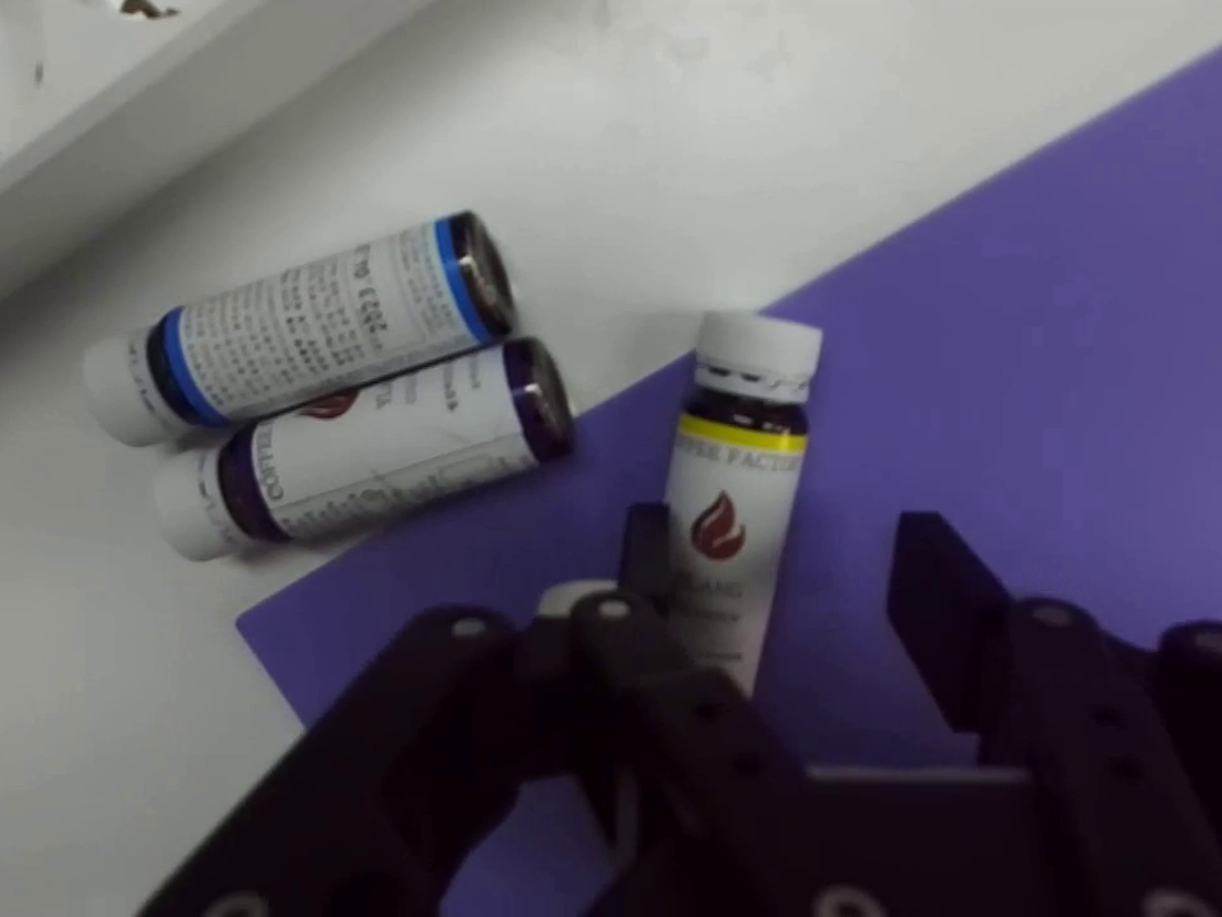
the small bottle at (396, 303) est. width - 2.3 centimeters
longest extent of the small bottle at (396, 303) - 8.0 centimeters
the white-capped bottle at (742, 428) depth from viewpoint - 16.1 centimeters
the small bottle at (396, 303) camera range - 16.3 centimeters
